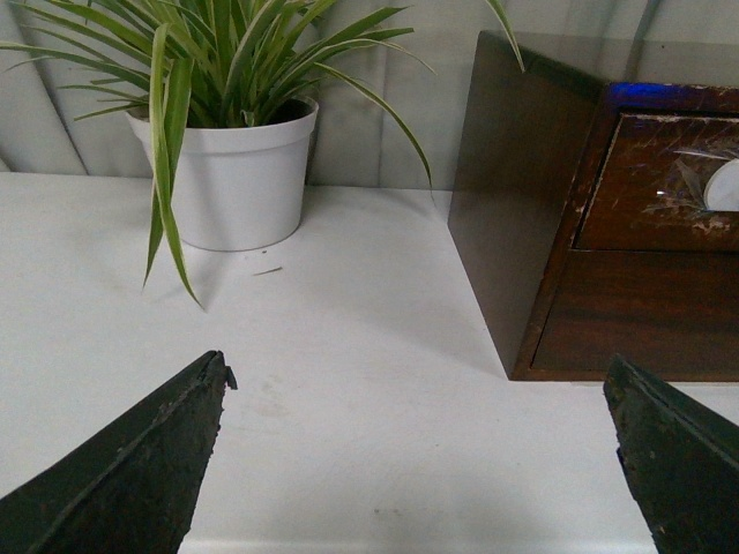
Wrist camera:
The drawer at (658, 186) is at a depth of 25 centimeters.
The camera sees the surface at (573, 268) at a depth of 28 centimeters.
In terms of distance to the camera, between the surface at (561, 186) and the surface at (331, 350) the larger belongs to the surface at (331, 350).
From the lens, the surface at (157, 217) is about 34 centimeters away.
